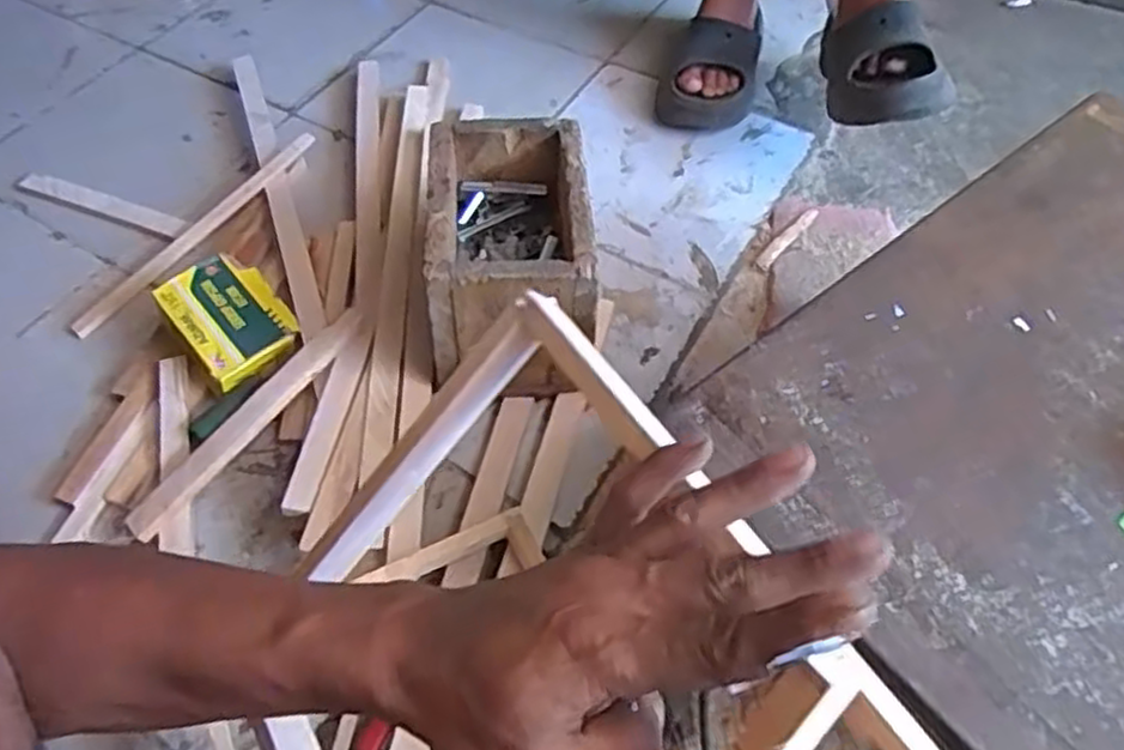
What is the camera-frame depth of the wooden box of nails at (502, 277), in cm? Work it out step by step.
Edges: (444, 118), (444, 381)
Real span parallel to the image plane ≈ 24.3 cm
Span in the image = 381 - 118 = 263 px
Focal length ≈ 820 px
Depth = focal length × real span / span in the image = 820 × 24.3 / 263 = 75.8 cm
